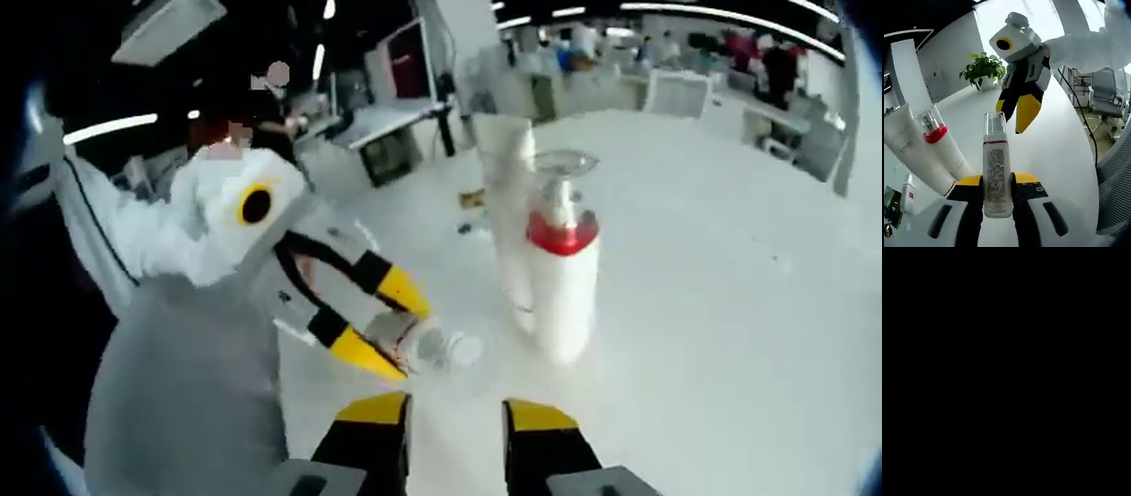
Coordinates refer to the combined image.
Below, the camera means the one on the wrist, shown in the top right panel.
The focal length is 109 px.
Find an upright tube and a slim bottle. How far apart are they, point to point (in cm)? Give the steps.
Upright tube: pixel (912, 146), depth ≈ 10.8 cm
Slim bottle: pixel (996, 170), depth ≈ 9.8 cm
Offset across the image ≈ 11.0 cm
Depth offset = 10.8 − 9.8 = 1.0 cm
Straight-line distance = √(offset across the image² + depth offset²) = √(11.0² + 1.0²) = 11.0 cm
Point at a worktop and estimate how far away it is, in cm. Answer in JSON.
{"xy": [1056, 149], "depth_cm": 22.0}
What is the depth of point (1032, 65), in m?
0.141
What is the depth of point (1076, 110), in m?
1.631
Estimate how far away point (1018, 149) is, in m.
0.253
